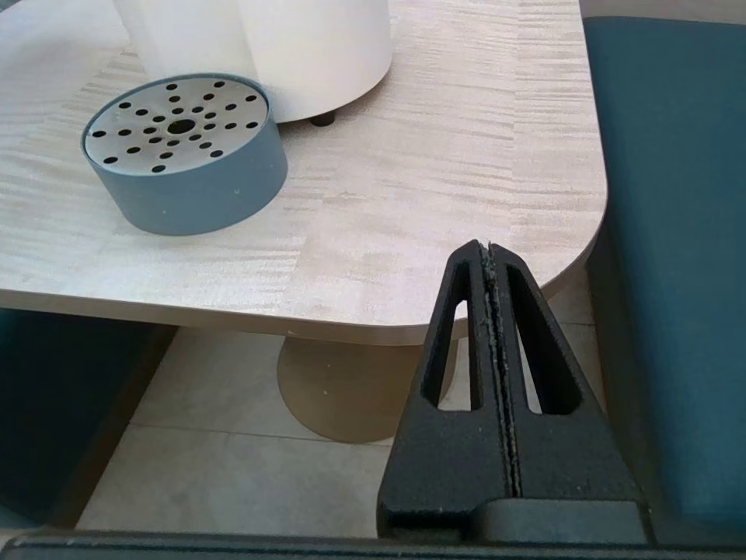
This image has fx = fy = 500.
Prompt: What is the depth value of the round grey drip tray?
Response: 31.5 centimeters from the camera.

Prompt: Quick check: width of the round grey drip tray?
Response: Best guess: 11.1 centimeters.

